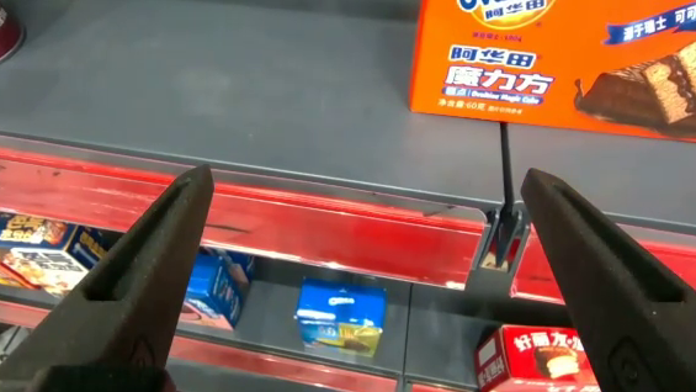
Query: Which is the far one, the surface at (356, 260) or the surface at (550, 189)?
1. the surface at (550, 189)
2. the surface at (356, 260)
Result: 2
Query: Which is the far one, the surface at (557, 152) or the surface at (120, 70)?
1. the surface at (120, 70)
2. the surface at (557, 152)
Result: 1
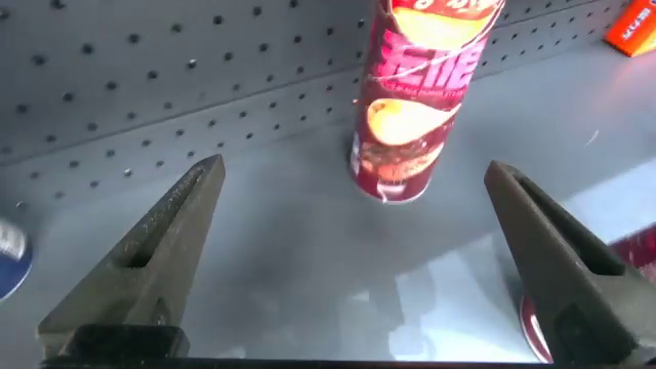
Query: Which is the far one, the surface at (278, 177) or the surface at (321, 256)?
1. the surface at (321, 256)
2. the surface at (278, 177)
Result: 2
